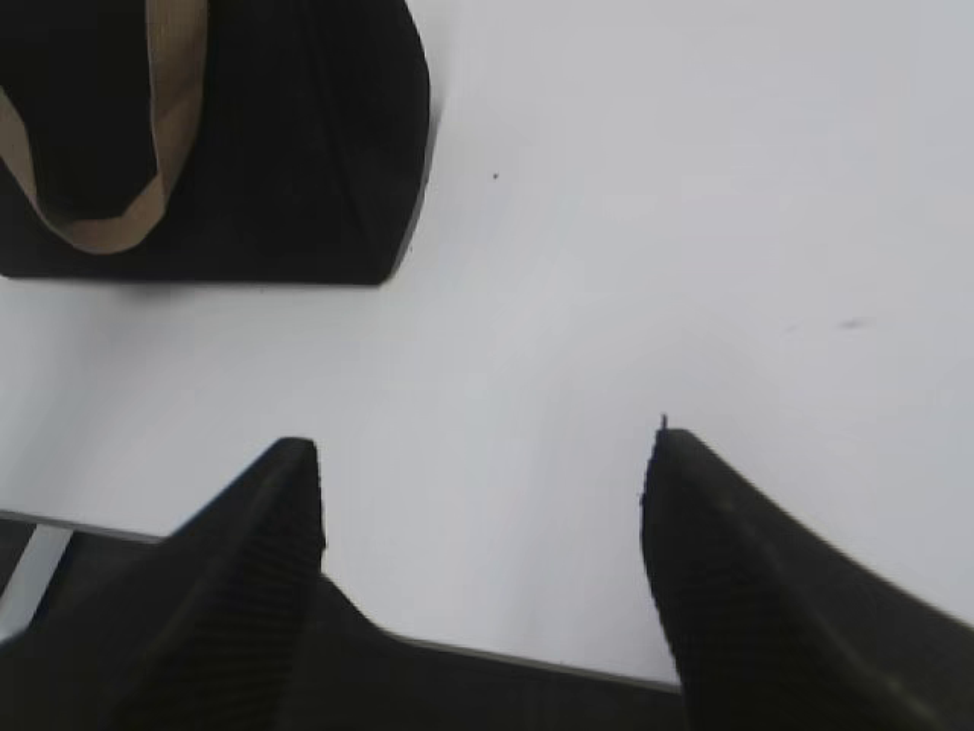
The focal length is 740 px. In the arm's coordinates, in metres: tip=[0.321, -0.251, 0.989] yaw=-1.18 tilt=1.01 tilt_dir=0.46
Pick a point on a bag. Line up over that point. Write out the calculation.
Bag: pixel (291, 137)
Spot straight below the gripper: (533, 694)
Gap right in the picture ≈ -0.096 m
Gap up in the picture ≈ 0.223 m
Picture right, in the arm's axes = (cos(yaw), sin(yaw)) = (cos(-1.18), sin(-1.18)) = (0.381, -0.925)
Picture up, in the arm's axes = (-sin(yaw), cos(yaw)) = (0.925, 0.381)
Move = gap right · picture right + gap up · picture up = -0.096 · (0.381, -0.925) + 0.223 · (0.925, 0.381) = (0.170, 0.174) m
Goal = tip + move = (0.321, -0.251) + (0.170, 0.174) = (0.491, -0.077) m
Length of the move = √(0.170² + 0.174²) = 0.243 m
Already lined up (within 0.02 m)? 0.243 ≥ 0.02, so no
